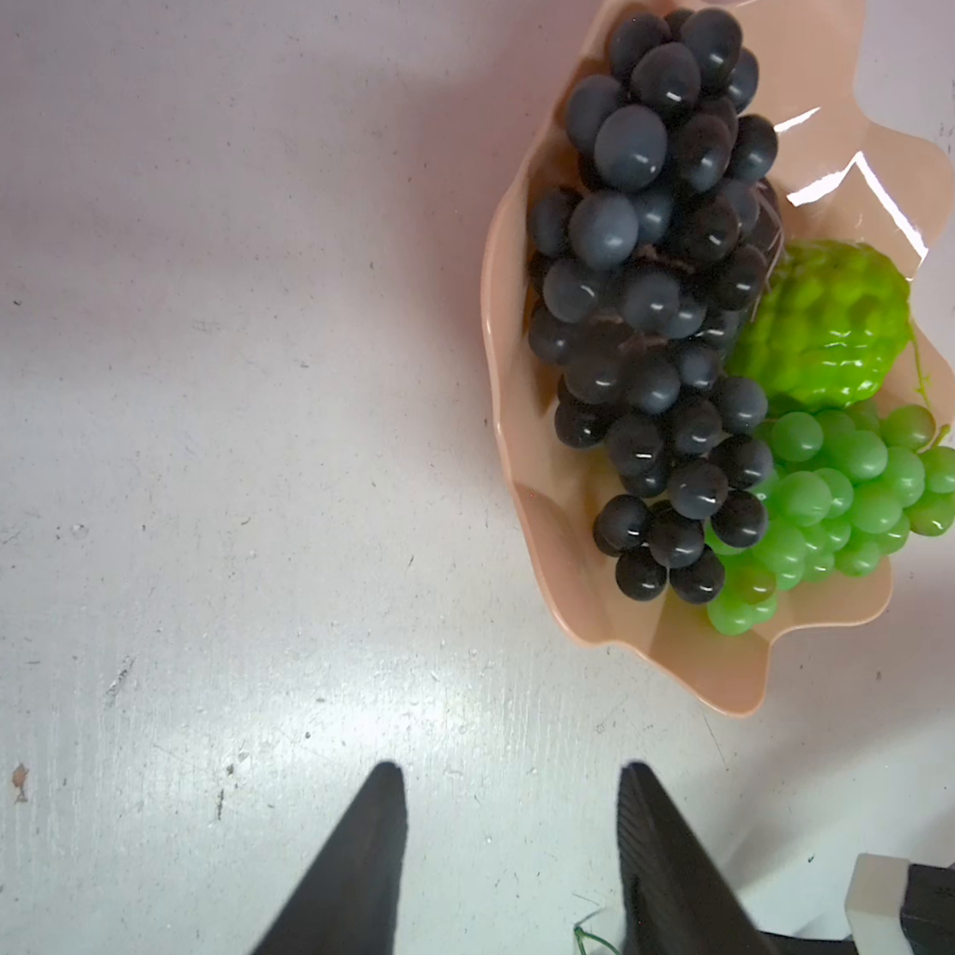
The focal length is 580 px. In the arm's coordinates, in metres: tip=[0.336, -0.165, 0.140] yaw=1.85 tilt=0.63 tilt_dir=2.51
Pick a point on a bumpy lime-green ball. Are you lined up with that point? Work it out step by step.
Bumpy lime-green ball: pixel (828, 333)
Spot straight below the gripper: (323, 594)
Gap right in the image ~ 0.170 m
Gap up in the image ~ 0.088 m
Image right, in the arm's axes = (cos(yaw), sin(yaw)) = (cos(1.85), sin(1.85)) = (-0.276, 0.961)
Image up, in the arm's axes = (-sin(yaw), cos(yaw)) = (-0.961, -0.276)
Move = gap right * image right + gap up * image up = 0.170 * (-0.276, 0.961) + 0.088 * (-0.961, -0.276) = (-0.131, 0.139) m
Target = tip + move = (0.336, -0.165) + (-0.131, 0.139) = (0.205, -0.026) m
Distance to move = sqrt((-0.131)**2 + 0.139**2) = 0.191 m
Lined up (within 0.02 m)? 0.191 >= 0.02, so no
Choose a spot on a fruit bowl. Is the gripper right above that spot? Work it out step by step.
Fruit bowl: pixel (862, 183)
Spot straight below the gripper: (323, 594)
Gap right in the image ~ 0.225 m
Gap up in the image ~ 0.154 m
Image right, in the arm's axes = (cos(yaw), sin(yaw)) = (cos(1.85), sin(1.85)) = (-0.276, 0.961)
Image up, in the arm's axes = (-sin(yaw), cos(yaw)) = (-0.961, -0.276)
Move = gap right * image right + gap up * image up = 0.225 * (-0.276, 0.961) + 0.154 * (-0.961, -0.276) = (-0.210, 0.174) m
Target = tip + move = (0.336, -0.165) + (-0.210, 0.174) = (0.126, 0.009) m
Distance to move = sqrt((-0.210)**2 + 0.174**2) = 0.273 m
Lined up (within 0.02 m)? 0.273 >= 0.02, so no
